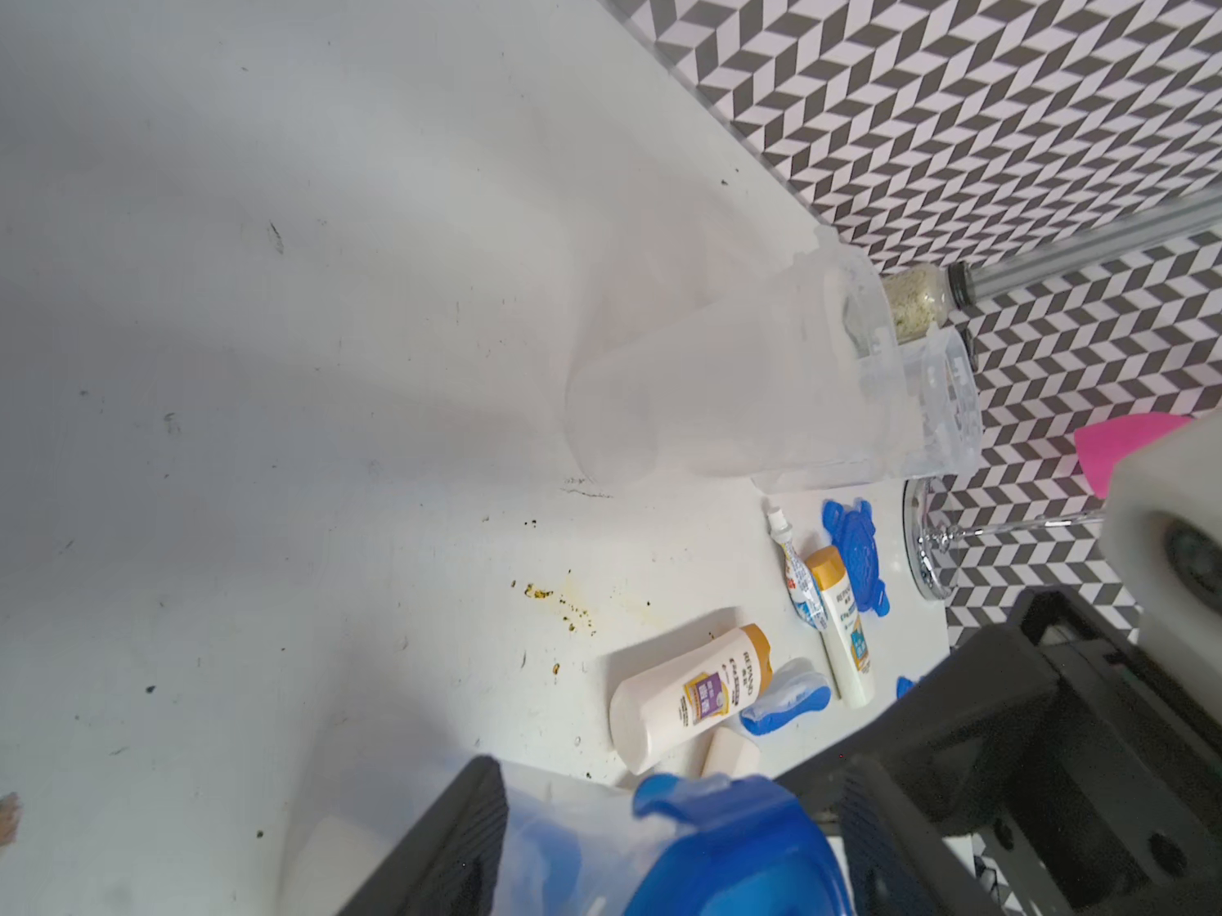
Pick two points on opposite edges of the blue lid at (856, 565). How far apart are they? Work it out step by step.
Real span ≈ 9.3 cm
Endpoints: (845, 508), (865, 610)
Span in pixels = √((865 − 845)² + (610 − 508)²) = 104 px
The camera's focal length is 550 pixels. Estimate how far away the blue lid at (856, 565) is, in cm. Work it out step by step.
Depth = focal length × real span ÷ span in pixels = 550 × 9.3 ÷ 104 = 49.2 cm
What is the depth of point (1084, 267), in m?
0.69
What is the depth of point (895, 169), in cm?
55.1
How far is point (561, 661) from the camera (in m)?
0.26
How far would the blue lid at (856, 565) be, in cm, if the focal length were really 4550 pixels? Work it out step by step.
Depth = focal length × real span ÷ span in pixels = 4550 × 9.3 ÷ 104 = 406.9 cm
